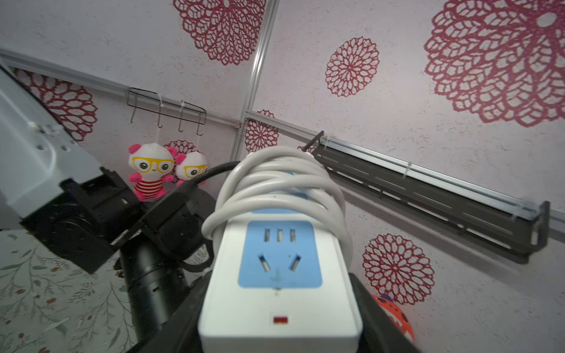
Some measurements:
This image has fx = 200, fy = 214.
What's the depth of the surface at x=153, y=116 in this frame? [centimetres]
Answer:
roughly 66.2 cm
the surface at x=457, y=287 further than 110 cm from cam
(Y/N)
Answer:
N
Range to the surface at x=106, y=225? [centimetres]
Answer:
roughly 19.9 cm
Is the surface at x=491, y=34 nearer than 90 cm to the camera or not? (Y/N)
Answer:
Y
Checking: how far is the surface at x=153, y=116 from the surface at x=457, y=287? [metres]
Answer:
roughly 0.964 m
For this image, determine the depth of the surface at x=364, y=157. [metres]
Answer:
roughly 0.565 m
